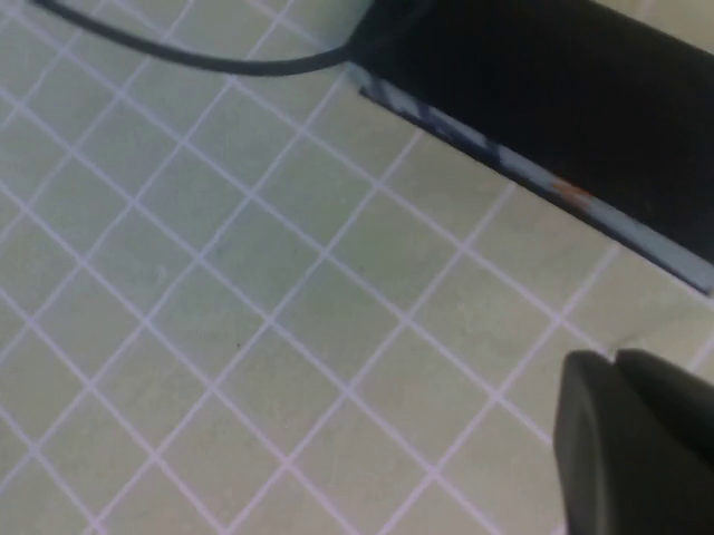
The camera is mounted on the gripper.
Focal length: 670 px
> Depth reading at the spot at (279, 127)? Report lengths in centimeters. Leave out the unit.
32.9
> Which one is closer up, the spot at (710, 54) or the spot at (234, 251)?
spot at (710, 54)
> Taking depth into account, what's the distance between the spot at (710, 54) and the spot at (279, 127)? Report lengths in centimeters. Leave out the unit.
18.6
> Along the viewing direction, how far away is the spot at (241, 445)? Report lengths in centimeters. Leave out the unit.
30.7
